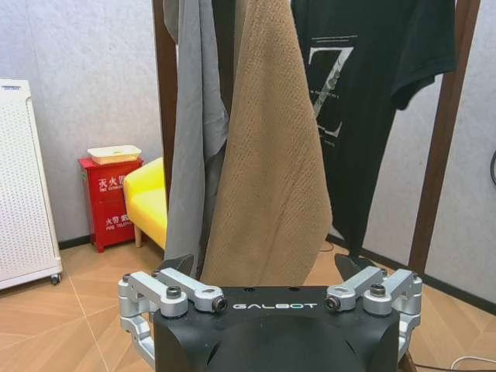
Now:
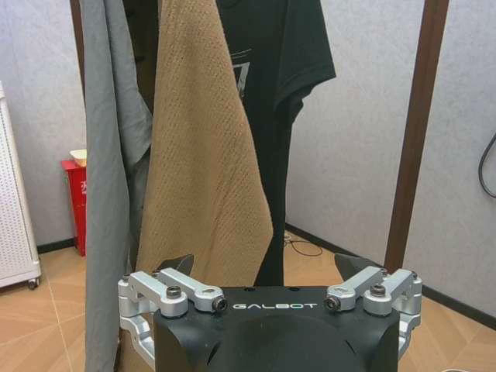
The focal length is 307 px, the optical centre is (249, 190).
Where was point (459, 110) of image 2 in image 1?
[472, 109]
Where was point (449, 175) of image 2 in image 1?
[462, 172]
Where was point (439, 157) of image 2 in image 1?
[451, 155]
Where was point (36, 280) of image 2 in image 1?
[58, 276]
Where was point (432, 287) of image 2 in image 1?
[443, 281]
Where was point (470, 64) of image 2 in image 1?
[483, 65]
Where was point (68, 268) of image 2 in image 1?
[87, 264]
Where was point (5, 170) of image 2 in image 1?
[31, 168]
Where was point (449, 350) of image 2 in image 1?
[464, 340]
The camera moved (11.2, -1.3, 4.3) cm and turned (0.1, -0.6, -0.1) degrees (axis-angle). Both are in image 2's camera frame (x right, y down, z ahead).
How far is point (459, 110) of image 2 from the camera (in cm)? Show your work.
Match in image 1: (472, 109)
Lens distortion: small
With the camera's turn undone = (472, 109) rotated by (-0.1, 0.6, 0.1) degrees = (477, 109)
Shift in x = 477 - 459 = 18 px
Pixels from centre = 477 - 249 = 228 px
Depth = (focal length * move right - pixels from centre * move ahead) / shift = (307 * 11.2 - 228 * 4.3) / 18 = (3438.4 - 980.4) / 18 = 2458 / 18 = 136.6 cm
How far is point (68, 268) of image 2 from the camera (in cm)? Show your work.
Match in image 1: (87, 264)
Lens distortion: small
With the camera's turn undone = (87, 264) rotated by (-0.1, 0.6, 0.1) degrees = (91, 264)
Shift in x = 91 - 68 = 23 px
Pixels from centre = 91 - 249 = -158 px
Depth = (focal length * move right - pixels from centre * move ahead) / shift = (307 * 11.2 - (-158) * 4.3) / 23 = (3438.4 - (-679.4)) / 23 = 4117.8 / 23 = 179.0 cm
